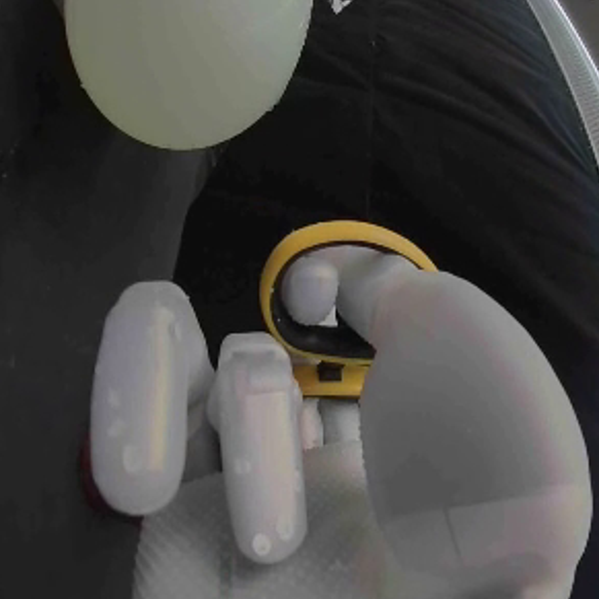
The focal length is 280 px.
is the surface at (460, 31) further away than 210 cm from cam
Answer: Nope
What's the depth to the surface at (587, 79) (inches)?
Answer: 34.0
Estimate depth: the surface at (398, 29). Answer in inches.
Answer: 38.0
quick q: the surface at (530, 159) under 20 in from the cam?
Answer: Nope
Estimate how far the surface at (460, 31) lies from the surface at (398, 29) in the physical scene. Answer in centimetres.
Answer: 40.9
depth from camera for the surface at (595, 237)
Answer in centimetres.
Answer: 78.1
